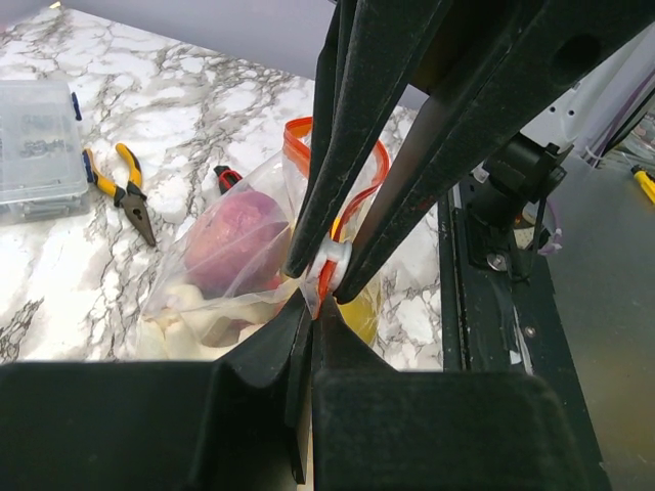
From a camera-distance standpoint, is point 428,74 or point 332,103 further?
point 332,103

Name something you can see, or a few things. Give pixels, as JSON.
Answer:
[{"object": "red-and-black knife", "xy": [227, 179]}, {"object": "clear parts box", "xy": [36, 143]}]

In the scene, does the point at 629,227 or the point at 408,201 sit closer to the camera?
the point at 408,201

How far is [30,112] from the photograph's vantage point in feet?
1.448

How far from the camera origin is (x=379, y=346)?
396 millimetres

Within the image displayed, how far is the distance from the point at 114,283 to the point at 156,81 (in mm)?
387

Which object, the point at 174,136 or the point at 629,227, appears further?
the point at 629,227

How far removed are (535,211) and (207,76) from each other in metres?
0.556

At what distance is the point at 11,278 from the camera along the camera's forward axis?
355mm

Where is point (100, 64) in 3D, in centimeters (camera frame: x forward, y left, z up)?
(61.2, 35.4, 28.6)

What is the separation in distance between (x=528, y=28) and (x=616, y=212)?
2.409 ft

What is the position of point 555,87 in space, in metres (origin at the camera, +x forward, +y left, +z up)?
(0.078, -0.045, 0.032)

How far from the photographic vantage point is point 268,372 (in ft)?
0.235

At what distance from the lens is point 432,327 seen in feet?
1.396

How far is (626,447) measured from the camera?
38.0 cm

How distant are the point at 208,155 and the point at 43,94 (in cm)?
19.6

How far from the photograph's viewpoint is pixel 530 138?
0.441m

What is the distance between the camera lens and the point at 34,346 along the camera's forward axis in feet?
1.056
